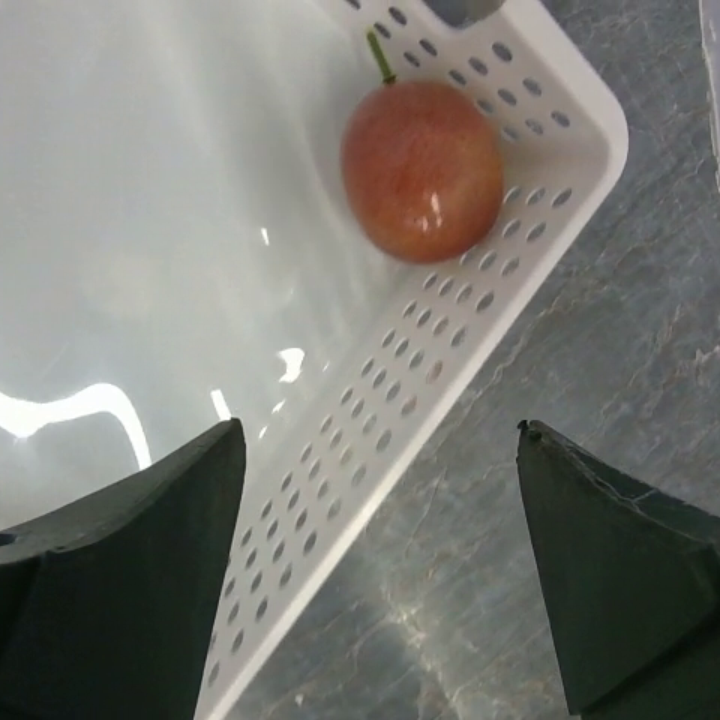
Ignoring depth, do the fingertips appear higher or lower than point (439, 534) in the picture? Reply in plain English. The fingertips are higher in the picture.
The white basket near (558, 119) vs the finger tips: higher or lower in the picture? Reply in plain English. In the picture, the white basket near (558, 119) appears higher than the finger tips.
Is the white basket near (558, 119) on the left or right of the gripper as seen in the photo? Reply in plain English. right
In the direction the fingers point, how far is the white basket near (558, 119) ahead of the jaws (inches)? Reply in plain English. I'd say 4.0 inches.
